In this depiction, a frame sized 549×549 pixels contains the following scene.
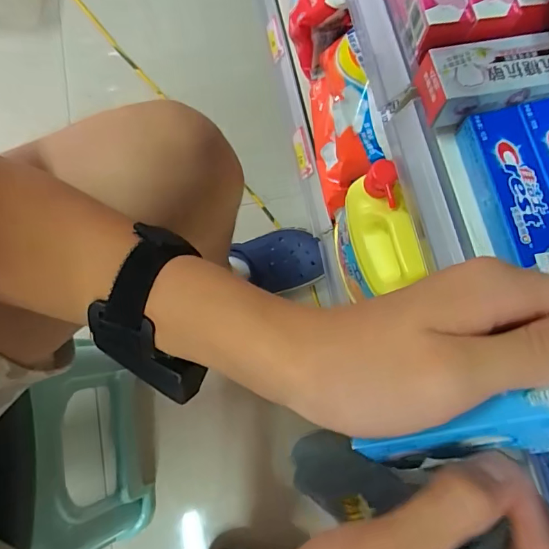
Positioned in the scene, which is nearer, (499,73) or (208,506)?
(499,73)

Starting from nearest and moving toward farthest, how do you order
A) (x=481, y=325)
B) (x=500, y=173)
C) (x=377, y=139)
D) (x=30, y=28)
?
(x=481, y=325), (x=500, y=173), (x=377, y=139), (x=30, y=28)

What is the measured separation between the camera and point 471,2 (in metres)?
0.316

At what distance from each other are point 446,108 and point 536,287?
213 millimetres

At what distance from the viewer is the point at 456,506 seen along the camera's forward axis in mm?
158

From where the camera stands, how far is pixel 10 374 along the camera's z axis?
1.238 feet

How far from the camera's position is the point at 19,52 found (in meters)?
1.038

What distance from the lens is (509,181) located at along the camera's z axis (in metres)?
0.307

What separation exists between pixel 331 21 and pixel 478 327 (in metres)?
0.653

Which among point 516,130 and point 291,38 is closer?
point 516,130

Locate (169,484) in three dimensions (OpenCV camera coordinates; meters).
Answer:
(-0.191, 0.384, 0.797)

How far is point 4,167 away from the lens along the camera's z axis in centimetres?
25.0

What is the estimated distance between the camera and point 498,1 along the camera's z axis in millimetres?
316

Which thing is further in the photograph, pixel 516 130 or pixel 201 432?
pixel 201 432

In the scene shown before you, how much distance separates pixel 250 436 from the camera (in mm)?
816

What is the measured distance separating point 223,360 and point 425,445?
9.5cm

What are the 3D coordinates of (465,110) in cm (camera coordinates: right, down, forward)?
(15.0, -12.9, 33.0)

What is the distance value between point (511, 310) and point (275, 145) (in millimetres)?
1560

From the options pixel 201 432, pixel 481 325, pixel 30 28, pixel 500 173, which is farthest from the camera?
pixel 30 28

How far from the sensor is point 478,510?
15.5 cm

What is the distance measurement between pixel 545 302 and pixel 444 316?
3.8cm

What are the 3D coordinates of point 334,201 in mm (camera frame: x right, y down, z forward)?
(93, -111, 651)

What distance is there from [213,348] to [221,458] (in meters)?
0.690
